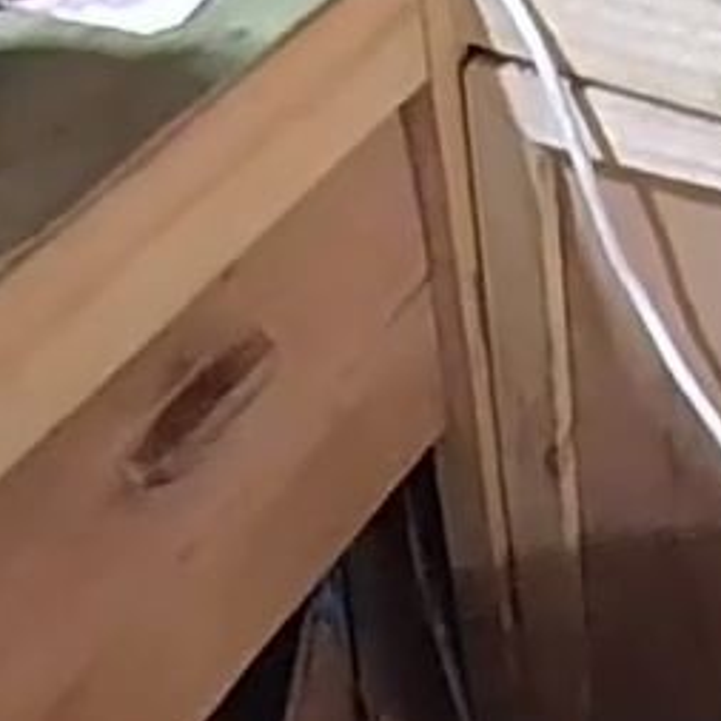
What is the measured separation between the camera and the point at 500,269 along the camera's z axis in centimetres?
94.7

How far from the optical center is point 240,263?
30.87 inches

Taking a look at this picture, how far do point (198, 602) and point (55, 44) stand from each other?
0.317m

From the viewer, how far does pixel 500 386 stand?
3.320 ft

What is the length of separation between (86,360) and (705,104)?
31.8cm

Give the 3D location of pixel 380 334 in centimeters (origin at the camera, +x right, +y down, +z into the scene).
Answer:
(1.2, -1.5, 96.2)

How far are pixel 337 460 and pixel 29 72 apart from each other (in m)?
0.337

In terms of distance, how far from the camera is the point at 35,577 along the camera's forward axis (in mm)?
741

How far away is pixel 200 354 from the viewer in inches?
30.68

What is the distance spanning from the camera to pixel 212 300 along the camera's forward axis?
77.5 cm

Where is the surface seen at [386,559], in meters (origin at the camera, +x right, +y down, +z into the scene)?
(0.018, 0.131, 1.087)

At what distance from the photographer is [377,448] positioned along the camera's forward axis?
103.1 centimetres

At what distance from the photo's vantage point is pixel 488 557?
3.711 feet

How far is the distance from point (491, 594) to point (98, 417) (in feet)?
1.594

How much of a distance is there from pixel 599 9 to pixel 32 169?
29.2 cm

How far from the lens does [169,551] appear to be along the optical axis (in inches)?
32.92

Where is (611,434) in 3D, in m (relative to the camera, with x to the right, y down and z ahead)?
(0.156, 0.046, 1.005)
